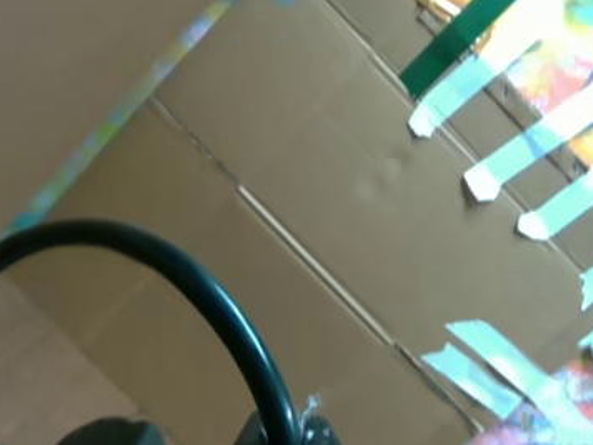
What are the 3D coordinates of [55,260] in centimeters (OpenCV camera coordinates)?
(-44.9, 7.2, 100.4)

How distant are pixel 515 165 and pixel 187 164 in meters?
0.546

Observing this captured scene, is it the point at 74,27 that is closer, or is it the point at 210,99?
the point at 74,27

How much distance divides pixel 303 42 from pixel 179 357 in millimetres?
600

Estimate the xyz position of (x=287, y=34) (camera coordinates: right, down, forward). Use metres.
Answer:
(-0.015, -0.305, 0.892)

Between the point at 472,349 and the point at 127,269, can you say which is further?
the point at 127,269

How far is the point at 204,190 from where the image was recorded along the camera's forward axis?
37.27 inches

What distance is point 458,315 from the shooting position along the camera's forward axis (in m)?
0.921

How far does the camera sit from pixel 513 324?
2.988 feet

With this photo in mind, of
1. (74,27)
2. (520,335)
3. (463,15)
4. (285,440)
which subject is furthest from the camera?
(520,335)

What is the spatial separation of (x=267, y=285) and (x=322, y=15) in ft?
1.506

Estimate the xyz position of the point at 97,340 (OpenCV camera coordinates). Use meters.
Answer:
(-0.379, 0.225, 1.018)

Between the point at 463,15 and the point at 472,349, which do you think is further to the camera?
the point at 472,349

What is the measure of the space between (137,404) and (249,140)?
545 mm

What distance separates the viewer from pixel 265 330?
3.181 ft

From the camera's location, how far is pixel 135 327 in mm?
1003

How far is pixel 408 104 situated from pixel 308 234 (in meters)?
0.270

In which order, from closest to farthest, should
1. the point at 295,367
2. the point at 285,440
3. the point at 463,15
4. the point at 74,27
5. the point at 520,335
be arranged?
the point at 285,440 < the point at 74,27 < the point at 463,15 < the point at 520,335 < the point at 295,367

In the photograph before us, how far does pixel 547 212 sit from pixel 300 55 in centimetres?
47.5

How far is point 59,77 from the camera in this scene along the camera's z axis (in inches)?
27.57

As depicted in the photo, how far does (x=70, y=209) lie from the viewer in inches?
38.73

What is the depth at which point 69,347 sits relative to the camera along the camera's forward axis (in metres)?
1.004

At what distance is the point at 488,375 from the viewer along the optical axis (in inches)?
36.57
